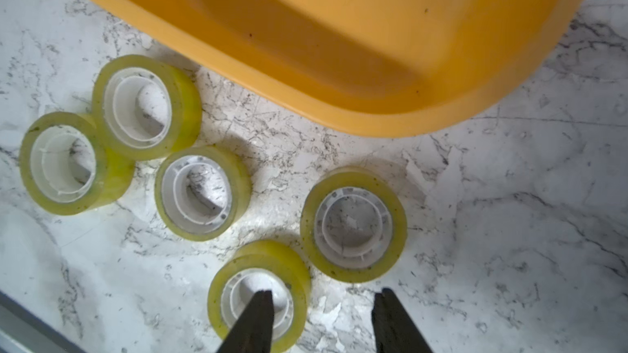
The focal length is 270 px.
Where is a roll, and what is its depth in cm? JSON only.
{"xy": [76, 175], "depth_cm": 15.4}
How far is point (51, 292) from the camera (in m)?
0.161
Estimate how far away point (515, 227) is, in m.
0.136
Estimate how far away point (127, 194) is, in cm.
15.3
